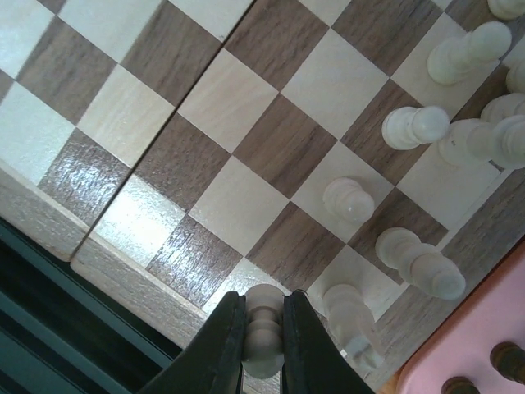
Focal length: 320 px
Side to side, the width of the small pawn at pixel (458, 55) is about 1.1 centimeters.
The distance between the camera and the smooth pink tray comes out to 15.9 centimeters.
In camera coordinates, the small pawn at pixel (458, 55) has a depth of 10.7 centimeters.
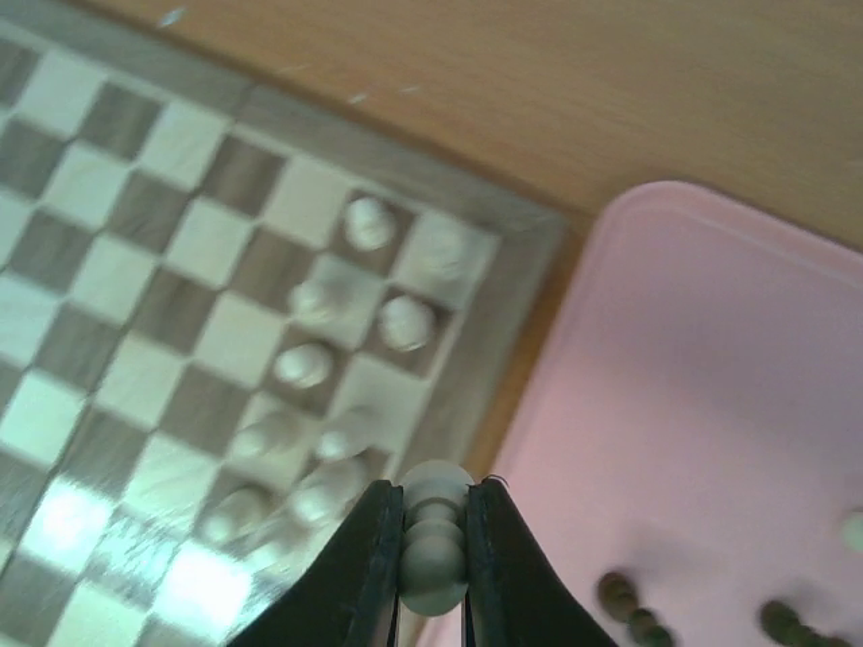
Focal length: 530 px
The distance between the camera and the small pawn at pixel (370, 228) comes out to 20.8 centimeters.
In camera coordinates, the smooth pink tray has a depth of 22.6 centimeters.
